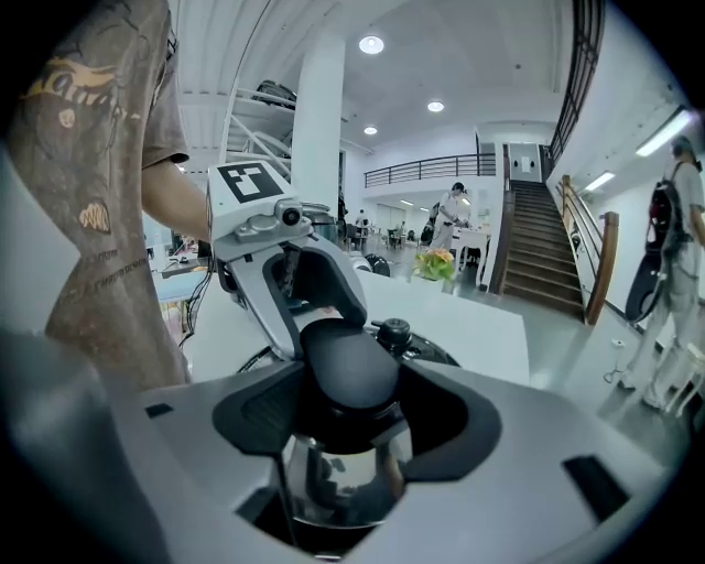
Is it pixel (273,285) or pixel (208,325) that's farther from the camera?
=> Pixel (208,325)
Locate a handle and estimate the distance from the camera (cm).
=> (347,365), 9.7 cm
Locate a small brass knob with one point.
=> Small brass knob not visible
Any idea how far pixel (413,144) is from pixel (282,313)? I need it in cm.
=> 795.9 cm
